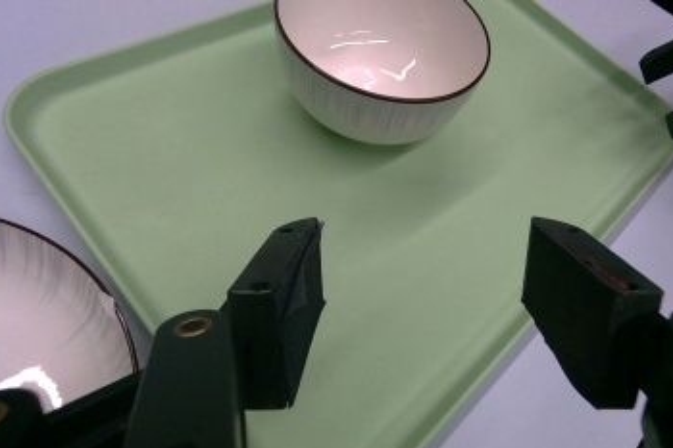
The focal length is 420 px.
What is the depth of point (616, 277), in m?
0.074
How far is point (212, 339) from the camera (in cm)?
6.6
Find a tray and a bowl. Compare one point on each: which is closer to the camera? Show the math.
Tray: pixel (175, 149), depth ≈ 22.7 cm
Bowl: pixel (385, 60), depth ≈ 26.9 cm
Comparison: 22.7 < 26.9
Closer: tray
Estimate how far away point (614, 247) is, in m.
0.268
